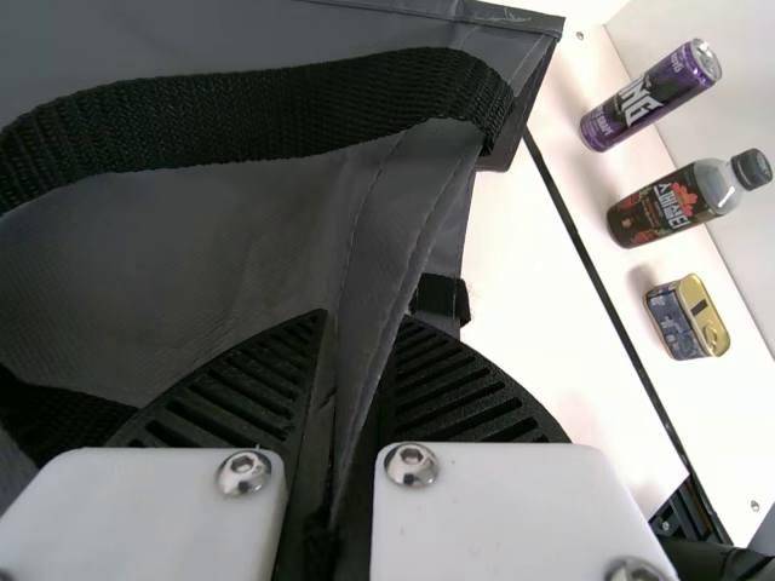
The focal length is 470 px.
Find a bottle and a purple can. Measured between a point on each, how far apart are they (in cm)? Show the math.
Bottle: at (700, 193), depth: about 49.6 cm
Purple can: at (690, 69), depth: about 50.6 cm
Offset across the image: about 13.6 cm
Depth offset = 50.6 - 49.6 = 1.0 cm
Total distance = sqrt(offset across the image^2 + depth offset^2) = sqrt(13.6^2 + 1.0^2) = 13.6 cm
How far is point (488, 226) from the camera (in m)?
0.491
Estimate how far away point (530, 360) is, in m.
0.463
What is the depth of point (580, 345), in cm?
50.3
